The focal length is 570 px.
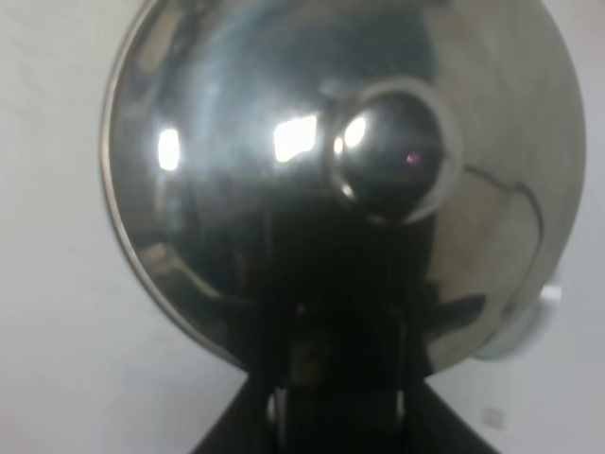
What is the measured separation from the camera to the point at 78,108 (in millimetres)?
247

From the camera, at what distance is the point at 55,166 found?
9.66 inches

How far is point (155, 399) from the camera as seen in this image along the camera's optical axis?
0.27 metres

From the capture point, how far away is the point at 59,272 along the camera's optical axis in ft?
0.82

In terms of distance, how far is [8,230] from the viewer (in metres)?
0.24

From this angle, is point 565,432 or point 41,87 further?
point 565,432

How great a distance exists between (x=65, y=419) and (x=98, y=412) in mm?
14

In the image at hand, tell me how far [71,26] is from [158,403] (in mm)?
171

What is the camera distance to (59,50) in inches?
9.51

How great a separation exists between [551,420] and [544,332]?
6.2cm

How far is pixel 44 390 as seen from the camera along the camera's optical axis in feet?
0.82

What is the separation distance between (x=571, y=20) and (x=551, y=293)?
7.04 inches

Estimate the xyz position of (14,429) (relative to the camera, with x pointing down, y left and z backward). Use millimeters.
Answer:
(85, 122, -245)

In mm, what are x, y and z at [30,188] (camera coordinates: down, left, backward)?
(-16, 114, -242)

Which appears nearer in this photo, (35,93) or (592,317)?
(35,93)

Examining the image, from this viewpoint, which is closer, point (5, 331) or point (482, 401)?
point (5, 331)

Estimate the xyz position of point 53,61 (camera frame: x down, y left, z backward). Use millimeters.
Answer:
(-69, 104, -241)

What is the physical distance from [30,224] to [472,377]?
264mm

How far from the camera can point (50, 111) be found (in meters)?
0.24

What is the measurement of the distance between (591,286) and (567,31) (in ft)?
0.57

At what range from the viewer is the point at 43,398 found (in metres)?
0.25
